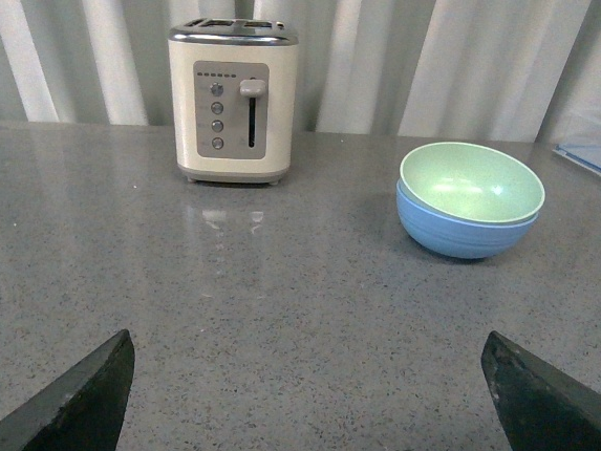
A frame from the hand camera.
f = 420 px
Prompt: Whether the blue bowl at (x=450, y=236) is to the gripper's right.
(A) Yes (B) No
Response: (A) Yes

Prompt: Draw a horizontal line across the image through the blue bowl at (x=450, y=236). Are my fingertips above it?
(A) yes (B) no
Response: (B) no

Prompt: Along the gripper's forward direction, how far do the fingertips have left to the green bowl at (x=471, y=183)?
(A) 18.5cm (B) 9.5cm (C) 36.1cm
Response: (C) 36.1cm

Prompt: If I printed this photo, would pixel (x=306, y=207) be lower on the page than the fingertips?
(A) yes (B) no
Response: (B) no

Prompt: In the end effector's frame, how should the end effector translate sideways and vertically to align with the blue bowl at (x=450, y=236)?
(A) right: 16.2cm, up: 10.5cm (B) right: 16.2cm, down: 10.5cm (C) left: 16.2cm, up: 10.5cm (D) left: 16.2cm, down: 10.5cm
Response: (B) right: 16.2cm, down: 10.5cm

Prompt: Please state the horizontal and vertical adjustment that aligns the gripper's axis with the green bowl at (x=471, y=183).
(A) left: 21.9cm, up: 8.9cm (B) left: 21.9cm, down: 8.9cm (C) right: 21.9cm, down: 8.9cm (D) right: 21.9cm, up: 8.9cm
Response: (C) right: 21.9cm, down: 8.9cm

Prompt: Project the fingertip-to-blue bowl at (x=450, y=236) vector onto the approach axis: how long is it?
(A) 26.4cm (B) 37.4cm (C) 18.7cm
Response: (A) 26.4cm

